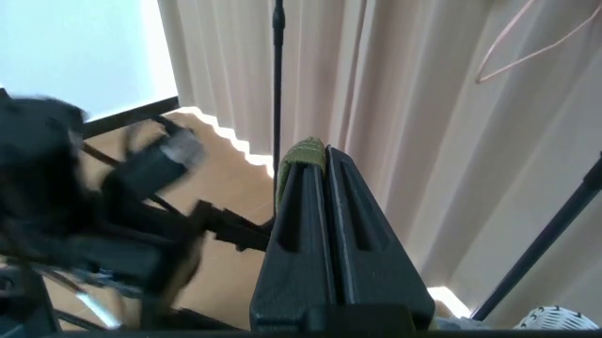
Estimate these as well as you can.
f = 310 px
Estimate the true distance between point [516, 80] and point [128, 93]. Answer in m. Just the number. 1.995
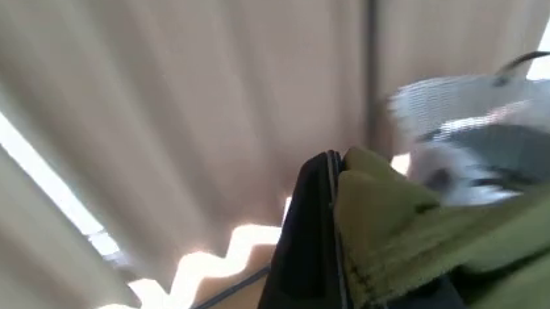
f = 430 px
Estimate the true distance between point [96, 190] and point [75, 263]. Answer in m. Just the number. 0.214
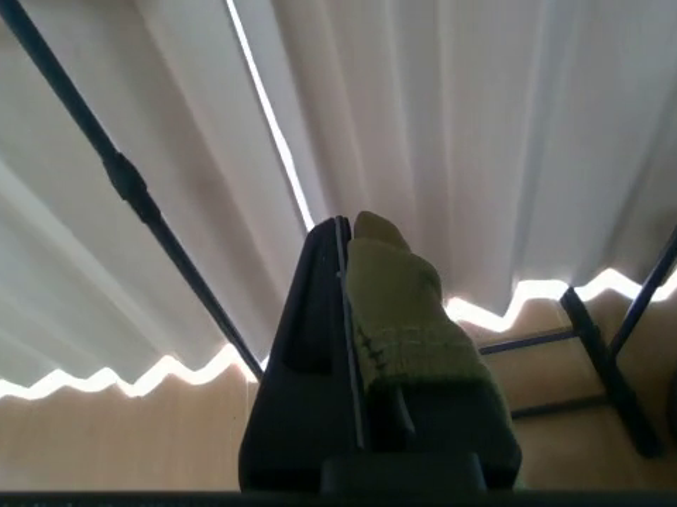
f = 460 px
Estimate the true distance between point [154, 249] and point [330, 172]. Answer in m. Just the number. 0.396
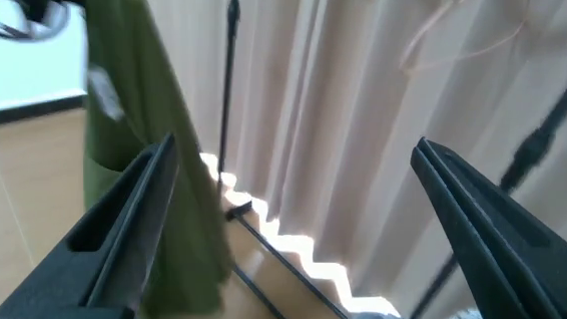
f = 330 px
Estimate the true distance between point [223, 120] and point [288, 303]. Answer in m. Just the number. 0.670
